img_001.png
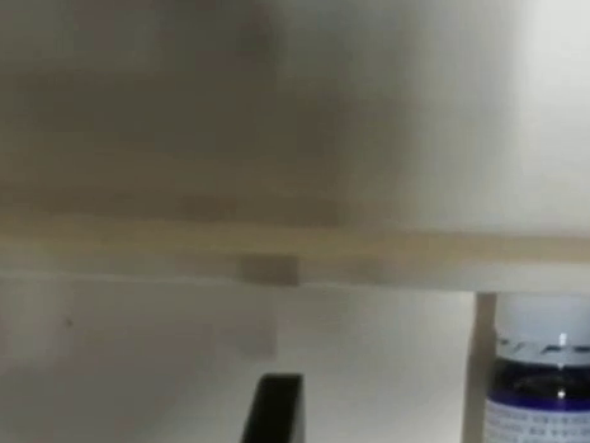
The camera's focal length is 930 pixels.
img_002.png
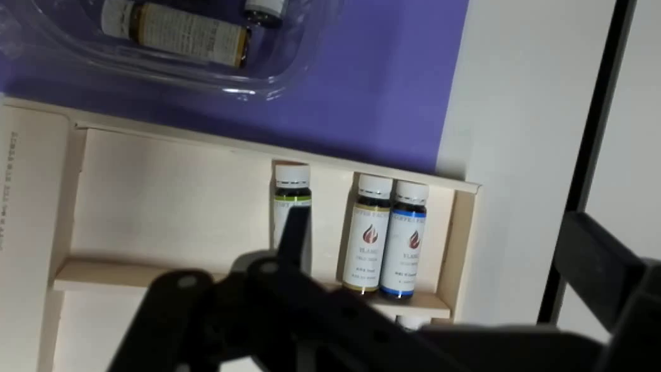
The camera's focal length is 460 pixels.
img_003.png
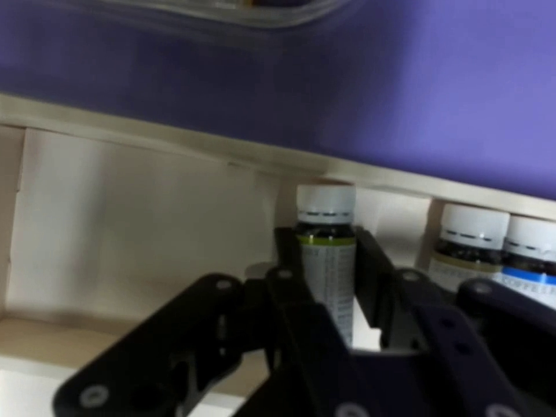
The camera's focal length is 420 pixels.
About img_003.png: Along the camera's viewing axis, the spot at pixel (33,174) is 6 inches out.
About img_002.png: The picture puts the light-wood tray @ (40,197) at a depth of 10 inches.
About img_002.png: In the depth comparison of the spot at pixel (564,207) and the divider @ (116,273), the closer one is the divider @ (116,273).
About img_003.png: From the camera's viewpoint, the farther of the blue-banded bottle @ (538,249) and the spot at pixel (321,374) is the blue-banded bottle @ (538,249).
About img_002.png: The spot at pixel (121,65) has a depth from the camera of 11 inches.
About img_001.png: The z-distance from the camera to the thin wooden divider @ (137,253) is 7 inches.
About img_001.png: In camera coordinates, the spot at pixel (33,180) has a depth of 7 inches.
